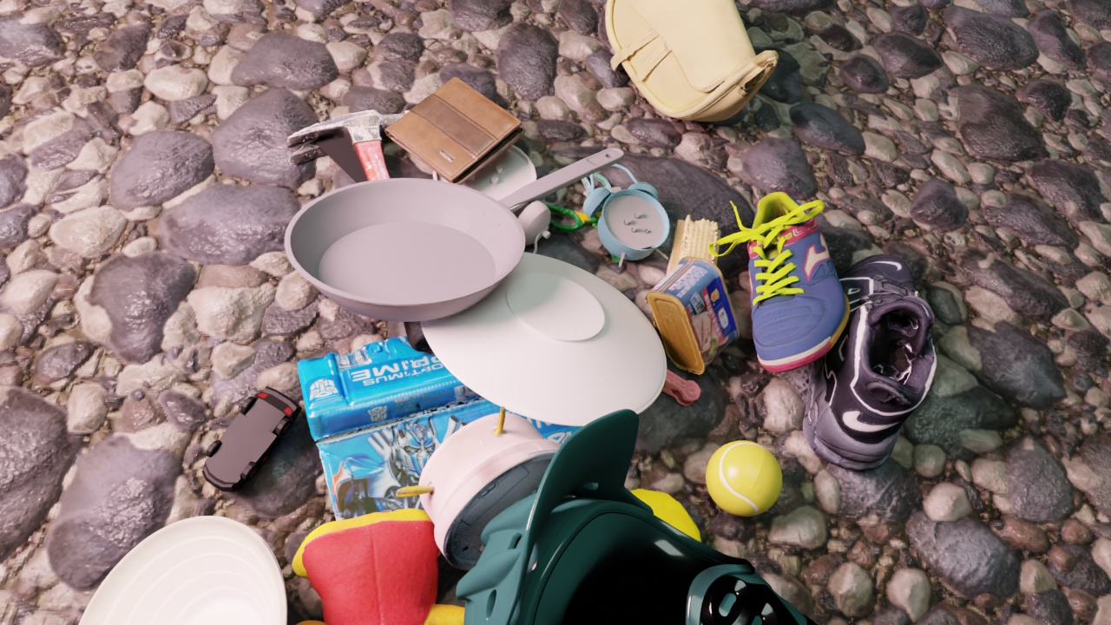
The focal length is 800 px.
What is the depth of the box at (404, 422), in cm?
69.7
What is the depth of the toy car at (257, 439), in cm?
67.0
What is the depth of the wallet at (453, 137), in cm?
82.0
